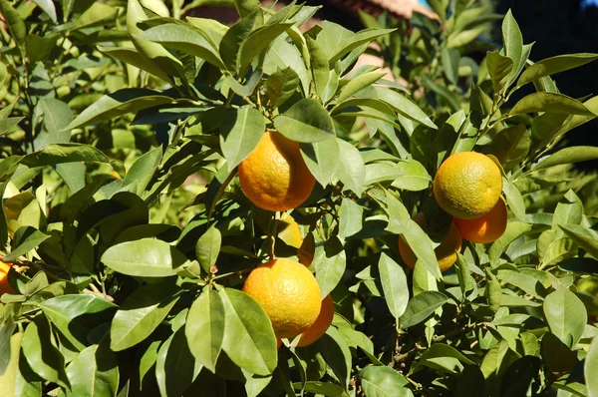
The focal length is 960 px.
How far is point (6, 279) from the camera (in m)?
1.014
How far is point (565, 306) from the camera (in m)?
0.952
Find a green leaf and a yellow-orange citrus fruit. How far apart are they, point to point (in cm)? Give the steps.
Green leaf: pixel (119, 106), depth ≈ 92.1 cm
Yellow-orange citrus fruit: pixel (276, 174), depth ≈ 88.3 cm
Difference across the image ≈ 16.5 cm
Depth difference = 92.1 − 88.3 = 3.8 cm
Straight-line distance = √(difference across the image² + depth difference²) = √(16.5² + 3.8²) = 16.9 cm
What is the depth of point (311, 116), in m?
0.870
